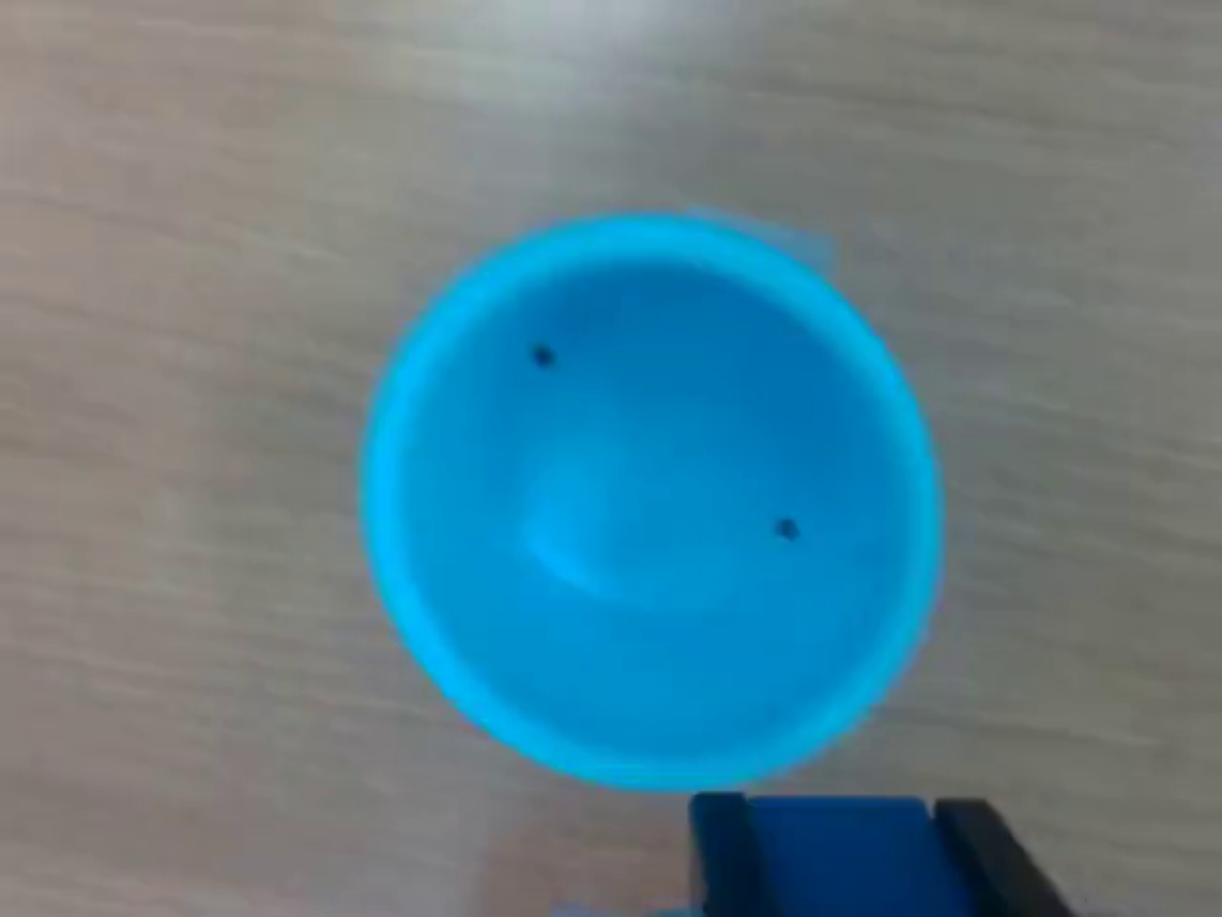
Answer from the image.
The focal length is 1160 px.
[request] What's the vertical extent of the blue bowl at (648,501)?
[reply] about 76mm
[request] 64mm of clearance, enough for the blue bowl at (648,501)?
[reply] no
